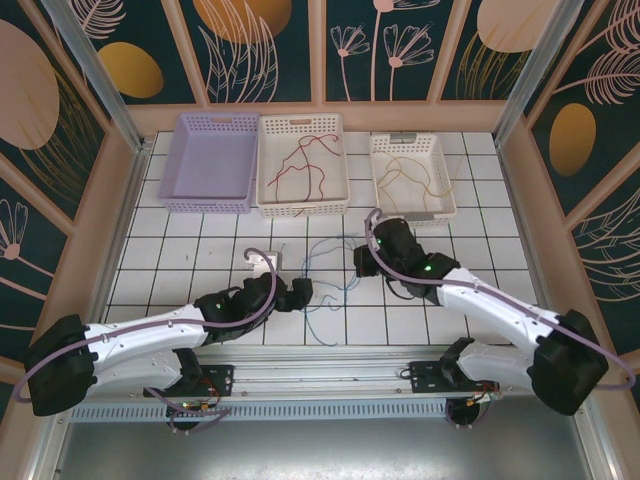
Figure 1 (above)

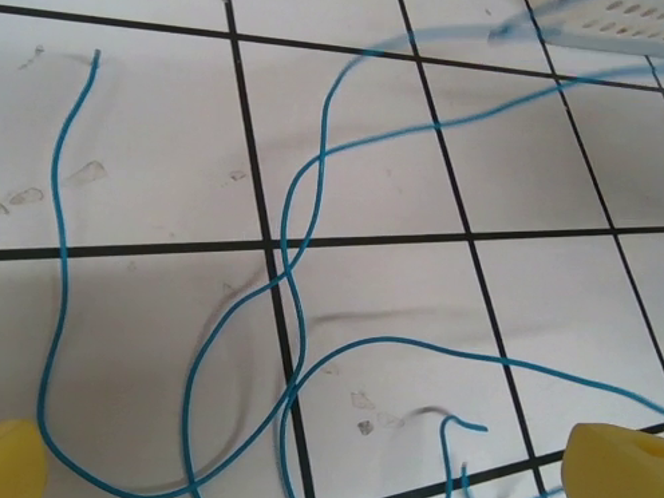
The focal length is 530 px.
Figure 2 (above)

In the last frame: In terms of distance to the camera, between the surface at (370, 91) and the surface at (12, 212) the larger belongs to the surface at (370, 91).
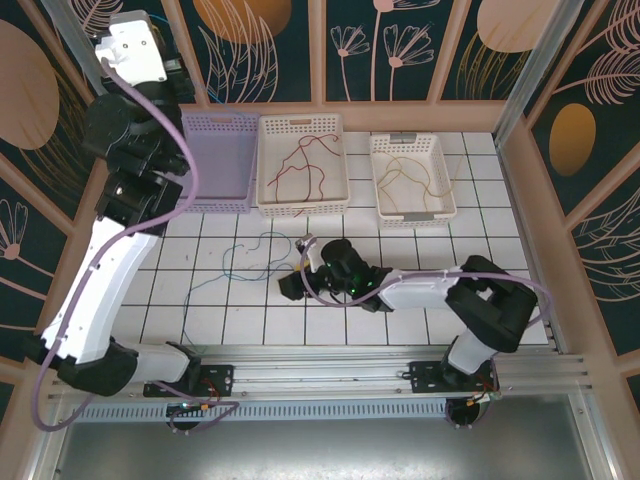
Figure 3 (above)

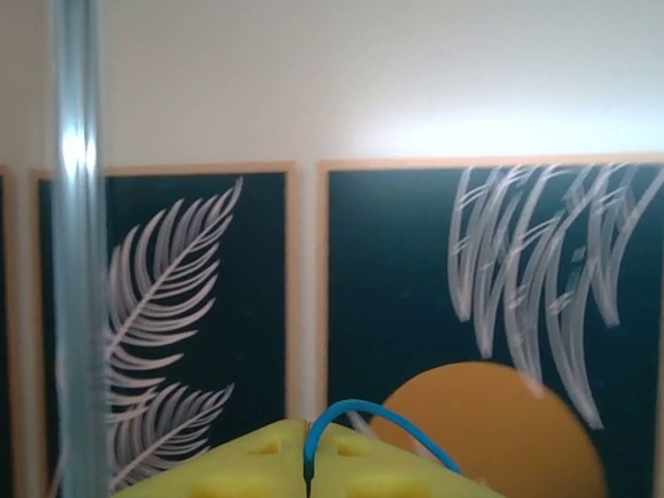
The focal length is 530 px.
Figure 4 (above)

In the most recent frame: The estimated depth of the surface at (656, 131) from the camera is 47.9 cm.
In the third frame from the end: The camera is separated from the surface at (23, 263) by 16.6 cm.
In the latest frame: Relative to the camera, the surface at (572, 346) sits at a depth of 50.2 cm.
